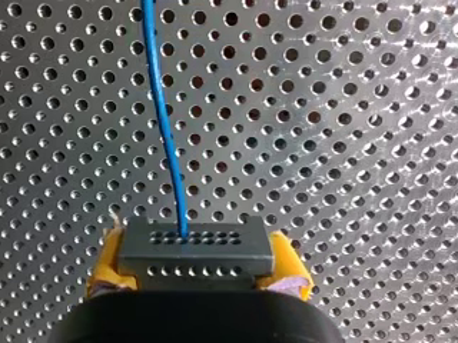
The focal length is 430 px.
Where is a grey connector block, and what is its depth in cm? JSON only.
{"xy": [215, 260], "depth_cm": 11.2}
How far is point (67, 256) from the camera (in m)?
0.35
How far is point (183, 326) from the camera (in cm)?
7.5
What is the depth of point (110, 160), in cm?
32.0
